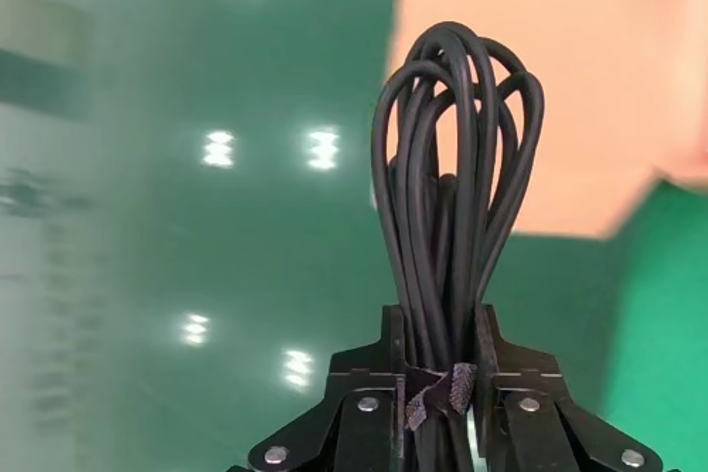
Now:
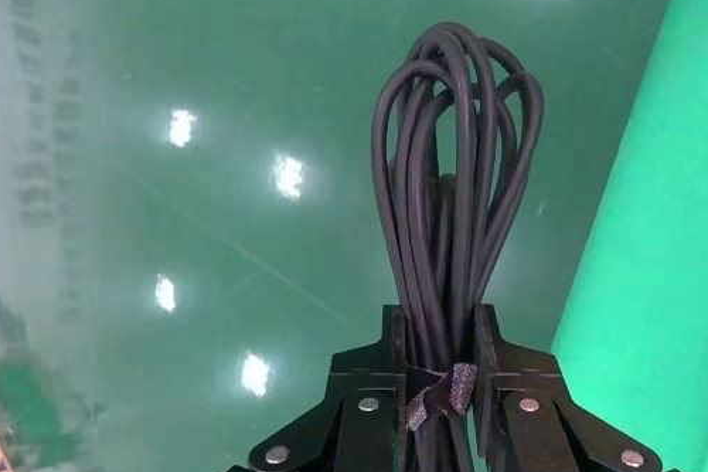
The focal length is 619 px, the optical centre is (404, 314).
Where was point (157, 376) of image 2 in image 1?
out of view
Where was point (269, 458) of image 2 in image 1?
on the gripper
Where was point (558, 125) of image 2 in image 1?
hidden
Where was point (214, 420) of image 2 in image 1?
out of view
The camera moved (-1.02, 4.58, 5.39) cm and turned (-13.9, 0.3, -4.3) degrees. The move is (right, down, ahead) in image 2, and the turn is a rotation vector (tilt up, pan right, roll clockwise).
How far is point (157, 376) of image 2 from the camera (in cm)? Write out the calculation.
In image 1: out of view, so can't triangulate
Estimated depth ≈ 86.2 cm
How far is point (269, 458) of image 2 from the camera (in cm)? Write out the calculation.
In image 1: it moves with the camera, so can't triangulate
Estimated depth ≈ 10.8 cm
